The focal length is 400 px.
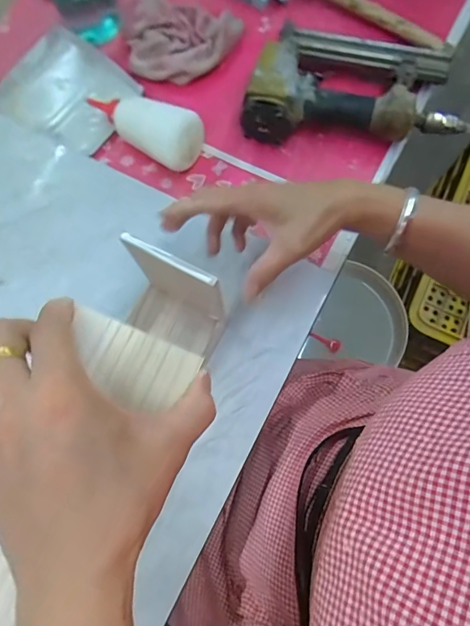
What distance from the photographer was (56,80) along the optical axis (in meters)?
0.54

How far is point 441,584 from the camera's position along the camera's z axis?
16.9cm

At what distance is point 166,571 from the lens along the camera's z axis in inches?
14.22

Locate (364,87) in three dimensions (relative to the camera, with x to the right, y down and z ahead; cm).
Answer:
(16.1, -27.9, 49.6)

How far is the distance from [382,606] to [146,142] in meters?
0.47

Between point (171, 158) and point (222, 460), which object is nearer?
point (222, 460)

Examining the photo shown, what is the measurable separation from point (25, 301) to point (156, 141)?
0.753 ft

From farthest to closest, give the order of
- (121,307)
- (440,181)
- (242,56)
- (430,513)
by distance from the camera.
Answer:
(440,181) → (242,56) → (121,307) → (430,513)

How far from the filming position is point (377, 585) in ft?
0.59

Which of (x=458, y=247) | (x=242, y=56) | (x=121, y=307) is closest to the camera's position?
(x=458, y=247)

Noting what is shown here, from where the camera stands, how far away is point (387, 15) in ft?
1.71

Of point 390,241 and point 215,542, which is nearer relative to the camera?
point 390,241

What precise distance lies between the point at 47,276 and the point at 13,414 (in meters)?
0.30

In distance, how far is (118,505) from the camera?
0.579 ft

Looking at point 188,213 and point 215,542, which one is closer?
point 188,213

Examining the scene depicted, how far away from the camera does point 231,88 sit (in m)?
0.53

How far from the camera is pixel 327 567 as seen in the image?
0.21m

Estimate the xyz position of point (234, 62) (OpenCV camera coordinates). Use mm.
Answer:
(0, -332, 536)

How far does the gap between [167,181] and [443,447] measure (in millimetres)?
414

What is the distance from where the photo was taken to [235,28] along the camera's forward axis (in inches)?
21.08

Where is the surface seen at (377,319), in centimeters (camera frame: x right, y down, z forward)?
(38.7, 1.9, 106.9)

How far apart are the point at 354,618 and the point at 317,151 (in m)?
0.46

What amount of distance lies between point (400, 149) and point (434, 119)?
45mm
